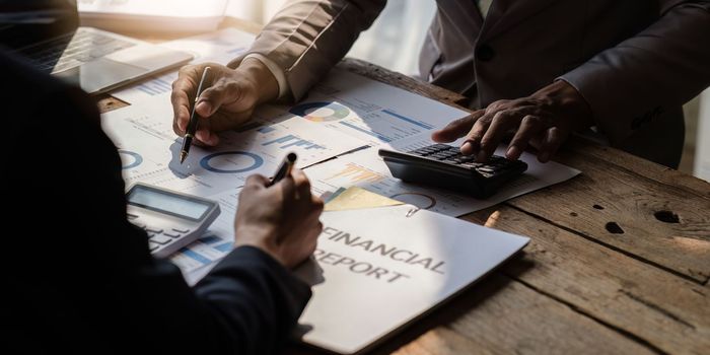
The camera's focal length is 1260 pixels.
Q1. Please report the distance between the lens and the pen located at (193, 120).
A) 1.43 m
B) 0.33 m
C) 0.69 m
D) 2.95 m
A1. A)

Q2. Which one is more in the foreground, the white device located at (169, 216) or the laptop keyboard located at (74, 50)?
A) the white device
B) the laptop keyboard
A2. A)

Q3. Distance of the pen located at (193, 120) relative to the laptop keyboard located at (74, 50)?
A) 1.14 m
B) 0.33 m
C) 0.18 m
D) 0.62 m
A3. B)

